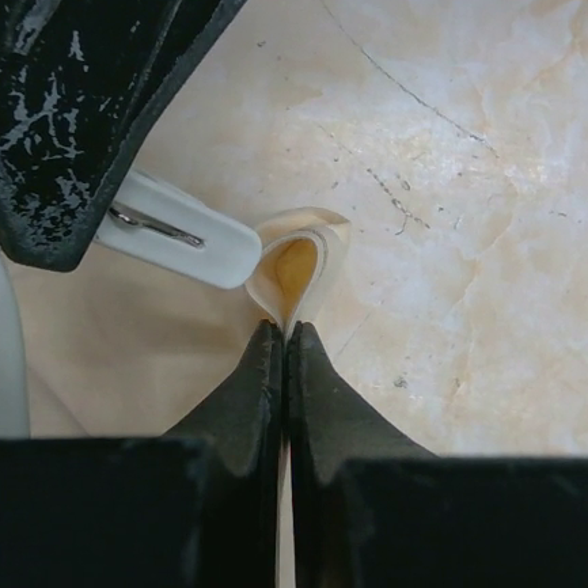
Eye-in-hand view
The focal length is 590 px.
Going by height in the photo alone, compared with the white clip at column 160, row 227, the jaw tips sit lower.
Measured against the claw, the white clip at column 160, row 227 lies left.
